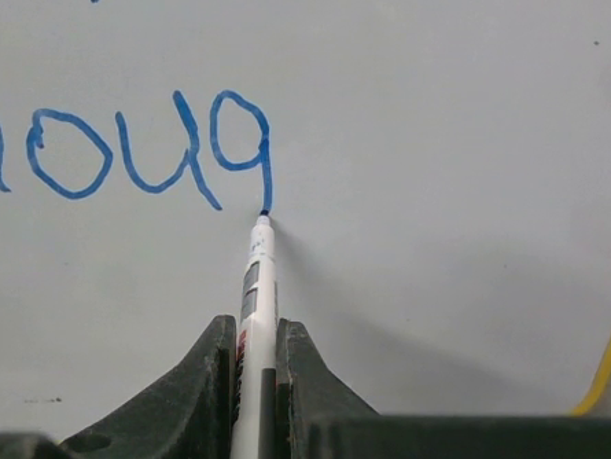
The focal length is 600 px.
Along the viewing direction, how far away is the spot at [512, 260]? 22.5 centimetres
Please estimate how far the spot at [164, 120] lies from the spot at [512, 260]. 13.5 centimetres
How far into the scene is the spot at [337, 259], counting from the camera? 21.8 centimetres
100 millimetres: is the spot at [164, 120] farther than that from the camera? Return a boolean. True
